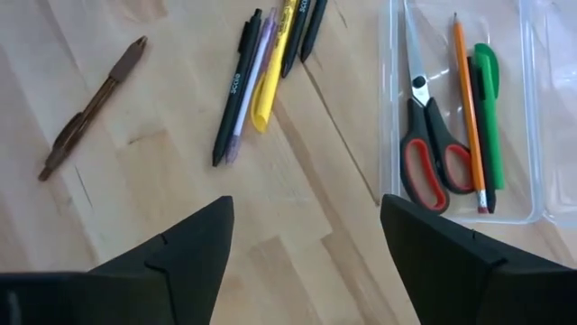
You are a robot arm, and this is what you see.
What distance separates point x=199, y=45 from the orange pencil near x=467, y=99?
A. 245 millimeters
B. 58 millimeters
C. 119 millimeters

A

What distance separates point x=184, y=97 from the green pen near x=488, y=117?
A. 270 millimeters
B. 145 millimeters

A

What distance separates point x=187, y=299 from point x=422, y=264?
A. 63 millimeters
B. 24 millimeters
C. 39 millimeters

A

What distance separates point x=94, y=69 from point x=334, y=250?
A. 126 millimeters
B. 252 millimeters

B

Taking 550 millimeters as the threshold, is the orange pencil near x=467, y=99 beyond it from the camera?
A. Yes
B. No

B

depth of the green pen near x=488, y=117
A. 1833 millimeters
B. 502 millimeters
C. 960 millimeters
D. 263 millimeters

D

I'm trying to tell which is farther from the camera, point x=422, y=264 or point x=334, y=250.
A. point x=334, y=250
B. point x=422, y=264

A

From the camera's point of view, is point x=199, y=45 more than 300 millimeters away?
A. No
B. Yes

A

